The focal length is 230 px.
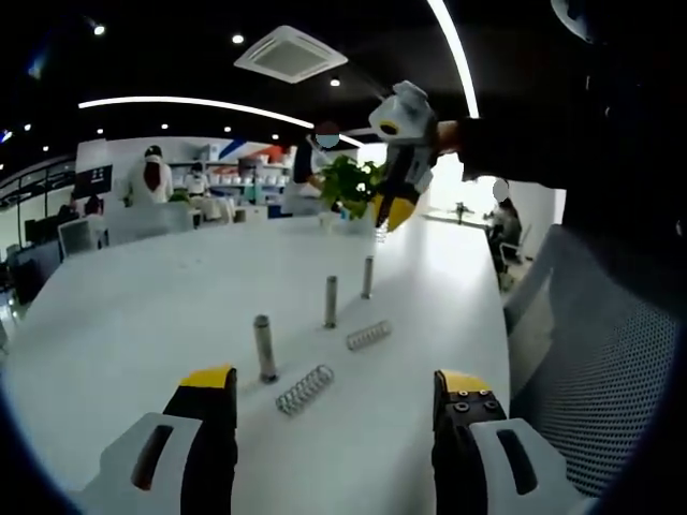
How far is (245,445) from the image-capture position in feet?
0.33

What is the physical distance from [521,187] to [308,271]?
459.3 cm

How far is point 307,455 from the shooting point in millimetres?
101

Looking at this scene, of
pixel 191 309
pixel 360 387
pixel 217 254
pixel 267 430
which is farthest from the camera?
pixel 217 254

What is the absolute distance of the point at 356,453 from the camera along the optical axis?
10.5 centimetres

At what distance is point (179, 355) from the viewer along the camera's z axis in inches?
6.62

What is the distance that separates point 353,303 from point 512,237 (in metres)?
3.60

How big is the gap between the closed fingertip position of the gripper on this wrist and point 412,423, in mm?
71

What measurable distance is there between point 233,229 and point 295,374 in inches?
38.65

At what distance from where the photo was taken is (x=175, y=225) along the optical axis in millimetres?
941

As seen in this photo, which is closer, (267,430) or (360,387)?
(267,430)

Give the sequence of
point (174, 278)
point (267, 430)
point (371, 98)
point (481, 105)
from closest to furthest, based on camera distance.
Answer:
point (267, 430), point (174, 278), point (481, 105), point (371, 98)

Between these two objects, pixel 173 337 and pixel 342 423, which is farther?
pixel 173 337

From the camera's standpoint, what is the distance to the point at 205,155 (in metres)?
3.55

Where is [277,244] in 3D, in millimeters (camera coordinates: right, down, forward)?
(-195, -65, 672)

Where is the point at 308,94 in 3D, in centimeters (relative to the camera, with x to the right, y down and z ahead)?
(-55.2, -285.9, 300.1)

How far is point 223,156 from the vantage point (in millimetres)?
3842

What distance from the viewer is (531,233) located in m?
3.03

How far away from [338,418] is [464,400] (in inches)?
3.83

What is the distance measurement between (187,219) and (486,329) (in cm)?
132.2

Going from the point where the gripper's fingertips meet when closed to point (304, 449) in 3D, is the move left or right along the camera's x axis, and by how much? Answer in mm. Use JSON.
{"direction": "left", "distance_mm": 27}

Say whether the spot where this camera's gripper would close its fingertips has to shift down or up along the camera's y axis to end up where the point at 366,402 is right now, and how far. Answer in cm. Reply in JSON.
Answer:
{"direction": "down", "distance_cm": 4.5}

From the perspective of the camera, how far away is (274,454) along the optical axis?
0.10m

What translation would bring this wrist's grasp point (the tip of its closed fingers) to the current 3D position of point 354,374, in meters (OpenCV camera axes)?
(0.008, 0.035, 0.063)

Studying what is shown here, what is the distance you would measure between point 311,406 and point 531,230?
15.037 feet

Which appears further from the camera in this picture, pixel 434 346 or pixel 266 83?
pixel 266 83

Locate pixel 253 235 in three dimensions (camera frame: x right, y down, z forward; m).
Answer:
(-0.331, -0.113, 0.809)
